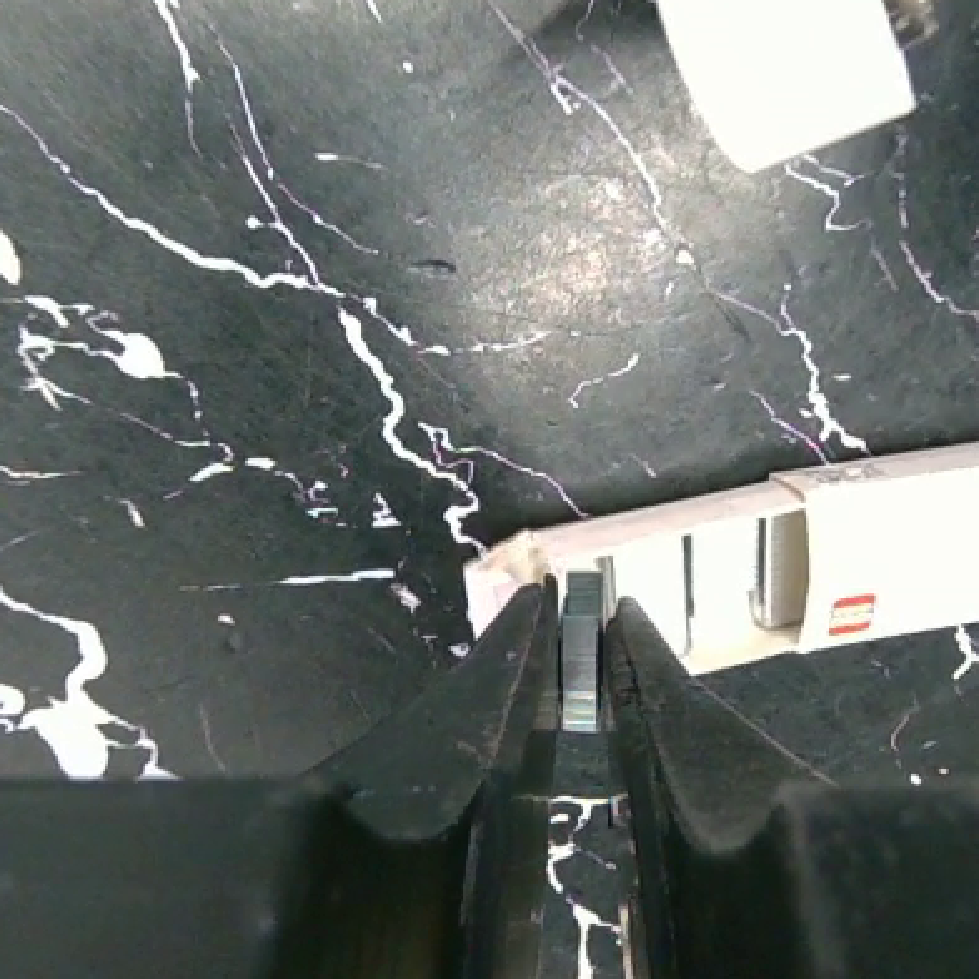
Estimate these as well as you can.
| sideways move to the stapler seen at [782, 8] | Right: 16 mm. |
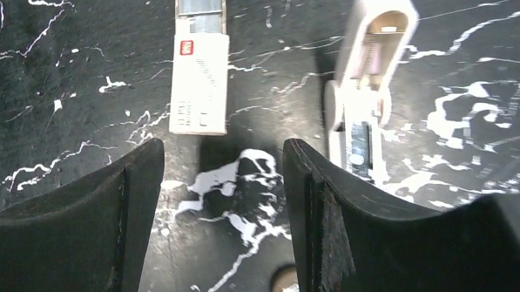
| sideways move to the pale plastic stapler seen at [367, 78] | Right: 73 mm. |
